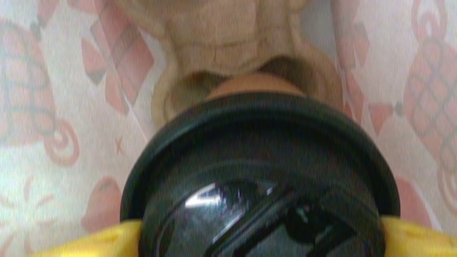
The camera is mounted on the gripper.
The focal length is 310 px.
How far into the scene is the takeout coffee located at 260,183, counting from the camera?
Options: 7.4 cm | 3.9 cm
7.4 cm

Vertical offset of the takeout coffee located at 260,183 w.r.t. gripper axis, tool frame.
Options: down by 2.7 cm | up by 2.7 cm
up by 2.7 cm

